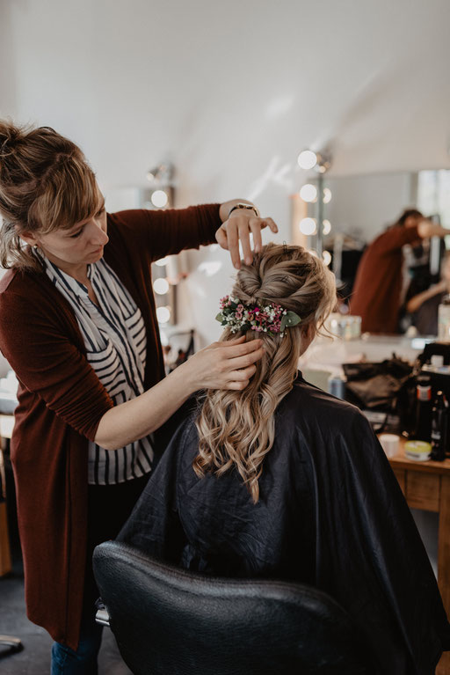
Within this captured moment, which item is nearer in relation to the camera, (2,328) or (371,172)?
(2,328)

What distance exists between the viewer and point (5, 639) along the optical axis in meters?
1.75

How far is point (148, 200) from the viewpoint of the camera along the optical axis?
2461 mm

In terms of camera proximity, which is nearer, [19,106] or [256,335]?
[256,335]

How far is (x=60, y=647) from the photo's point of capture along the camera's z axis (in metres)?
1.10

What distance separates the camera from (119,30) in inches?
91.4

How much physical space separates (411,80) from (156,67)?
109 centimetres

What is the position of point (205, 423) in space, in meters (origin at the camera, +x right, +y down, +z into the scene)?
(-0.04, 0.16, 1.01)

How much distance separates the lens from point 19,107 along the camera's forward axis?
2.36 metres

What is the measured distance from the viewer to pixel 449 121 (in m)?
1.95

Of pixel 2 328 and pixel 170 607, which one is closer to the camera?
pixel 170 607

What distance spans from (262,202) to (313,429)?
5.22 ft

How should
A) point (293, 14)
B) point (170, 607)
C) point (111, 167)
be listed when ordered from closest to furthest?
point (170, 607)
point (293, 14)
point (111, 167)

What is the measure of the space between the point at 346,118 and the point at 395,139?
0.21 m

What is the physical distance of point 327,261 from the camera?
221 centimetres

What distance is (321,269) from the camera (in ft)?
3.43

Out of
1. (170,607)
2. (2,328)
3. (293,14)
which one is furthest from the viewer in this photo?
(293,14)

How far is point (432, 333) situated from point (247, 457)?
1402 millimetres

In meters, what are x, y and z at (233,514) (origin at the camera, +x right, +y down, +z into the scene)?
(0.02, 0.32, 0.97)

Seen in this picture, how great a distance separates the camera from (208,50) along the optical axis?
2.26m

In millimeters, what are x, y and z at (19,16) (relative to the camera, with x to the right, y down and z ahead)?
(-900, -1407, 2338)

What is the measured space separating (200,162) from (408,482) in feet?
5.34

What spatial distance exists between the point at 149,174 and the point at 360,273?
104 centimetres
